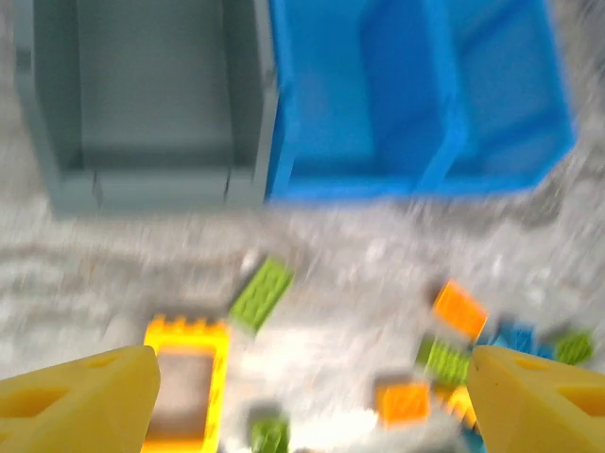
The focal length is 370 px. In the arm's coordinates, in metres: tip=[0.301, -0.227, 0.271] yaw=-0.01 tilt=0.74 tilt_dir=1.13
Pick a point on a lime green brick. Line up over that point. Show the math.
Lime green brick: at (259, 297)
Going straight down, the gripper lands at: (209, 322)
Offset right in the picture ≈ 0.043 m
Offset up in the picture ≈ 0.021 m
Picture right, in the arm's axes = (cos(yaw), sin(yaw)) = (cos(-0.01), sin(-0.01)) = (1.000, -0.010)
Picture up, in the arm's axes = (-sin(yaw), cos(yaw)) = (0.010, 1.000)
Move = offset right * picture right + offset up * picture up = 0.043 * (1.000, -0.010) + 0.021 * (0.010, 1.000) = (0.043, 0.021) m
Goal = tip + move = (0.301, -0.227) + (0.043, 0.021) = (0.344, -0.206) m
Distance to move = sqrt(0.043^2 + 0.021^2) = 0.048 m
Lined up before moving (within 0.02 m)? 0.048 >= 0.02, so no
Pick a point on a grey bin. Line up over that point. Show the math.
Grey bin: at (147, 96)
Going straight down, the gripper lands at: (209, 322)
Offset right in the picture ≈ -0.067 m
Offset up in the picture ≈ 0.199 m
Picture right, in the arm's axes = (cos(yaw), sin(yaw)) = (cos(-0.01), sin(-0.01)) = (1.000, -0.010)
Picture up, in the arm's axes = (-sin(yaw), cos(yaw)) = (0.010, 1.000)
Move = offset right * picture right + offset up * picture up = -0.067 * (1.000, -0.010) + 0.199 * (0.010, 1.000) = (-0.065, 0.200) m
Goal = tip + move = (0.301, -0.227) + (-0.065, 0.200) = (0.236, -0.027) m
Distance to move = sqrt((-0.065)^2 + 0.200^2) = 0.210 m
Lined up before moving (within 0.02 m)? 0.210 >= 0.02, so no
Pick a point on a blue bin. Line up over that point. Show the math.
Blue bin: at (412, 96)
Going straight down, the gripper lands at: (209, 322)
Offset right in the picture ≈ 0.164 m
Offset up in the picture ≈ 0.206 m
Picture right, in the arm's axes = (cos(yaw), sin(yaw)) = (cos(-0.01), sin(-0.01)) = (1.000, -0.010)
Picture up, in the arm's axes = (-sin(yaw), cos(yaw)) = (0.010, 1.000)
Move = offset right * picture right + offset up * picture up = 0.164 * (1.000, -0.010) + 0.206 * (0.010, 1.000) = (0.166, 0.204) m
Goal = tip + move = (0.301, -0.227) + (0.166, 0.204) = (0.467, -0.023) m
Distance to move = sqrt(0.166^2 + 0.204^2) = 0.263 m
Lined up before moving (within 0.02 m)? 0.263 >= 0.02, so no
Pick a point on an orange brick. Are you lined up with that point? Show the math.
Orange brick: at (455, 306)
Going straight down, the gripper lands at: (209, 322)
Offset right in the picture ≈ 0.253 m
Offset up in the picture ≈ 0.014 m
Picture right, in the arm's axes = (cos(yaw), sin(yaw)) = (cos(-0.01), sin(-0.01)) = (1.000, -0.010)
Picture up, in the arm's axes = (-sin(yaw), cos(yaw)) = (0.010, 1.000)
Move = offset right * picture right + offset up * picture up = 0.253 * (1.000, -0.010) + 0.014 * (0.010, 1.000) = (0.253, 0.011) m
Goal = tip + move = (0.301, -0.227) + (0.253, 0.011) = (0.554, -0.216) m
Distance to move = sqrt(0.253^2 + 0.011^2) = 0.253 m
Lined up (within 0.02 m)? 0.253 >= 0.02, so no
